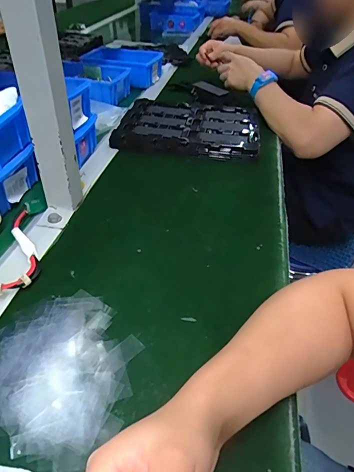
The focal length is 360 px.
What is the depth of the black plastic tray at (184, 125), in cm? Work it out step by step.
Opposite edges: (113, 130), (260, 142)
True size ≈ 29.8 cm
Size in pixels = sqrt((260 - 113)^2 + (142 - 130)^2) = 147 px
Distance from the camera = focal length * true size / size in pixels = 360 * 29.8 / 147 = 73.0 cm
